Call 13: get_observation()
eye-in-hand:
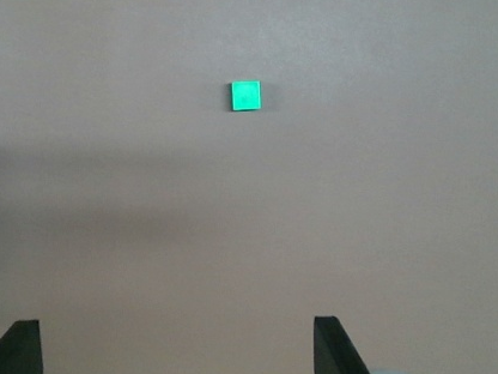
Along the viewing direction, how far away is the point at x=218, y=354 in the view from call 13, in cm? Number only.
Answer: 69.4
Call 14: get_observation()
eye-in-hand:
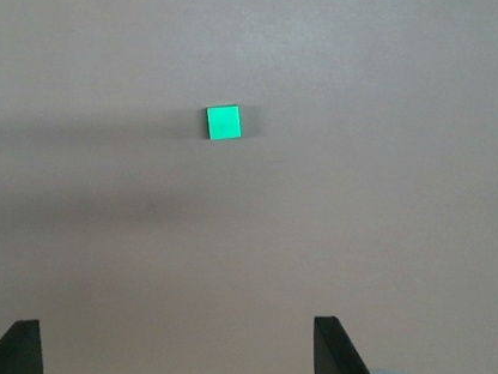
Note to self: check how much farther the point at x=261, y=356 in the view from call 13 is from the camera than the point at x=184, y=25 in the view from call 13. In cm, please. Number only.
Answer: 10.6
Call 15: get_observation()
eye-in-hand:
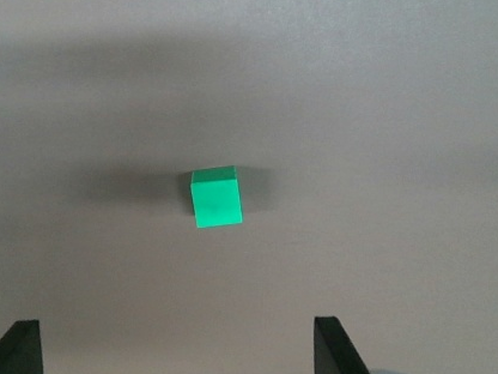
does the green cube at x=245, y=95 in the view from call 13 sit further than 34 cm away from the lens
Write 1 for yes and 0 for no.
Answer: 1
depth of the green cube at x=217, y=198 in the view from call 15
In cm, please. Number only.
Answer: 35.1
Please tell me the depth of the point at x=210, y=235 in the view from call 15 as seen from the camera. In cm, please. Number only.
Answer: 39.7
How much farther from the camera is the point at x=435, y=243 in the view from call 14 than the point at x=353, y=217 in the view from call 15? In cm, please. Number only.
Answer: 21.6
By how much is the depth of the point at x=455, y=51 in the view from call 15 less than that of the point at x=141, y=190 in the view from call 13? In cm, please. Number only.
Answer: 27.6
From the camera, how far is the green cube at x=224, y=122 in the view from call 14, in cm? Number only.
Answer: 52.4
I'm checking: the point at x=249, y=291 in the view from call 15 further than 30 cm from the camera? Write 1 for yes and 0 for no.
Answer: 1
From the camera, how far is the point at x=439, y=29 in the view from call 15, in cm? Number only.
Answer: 35.2
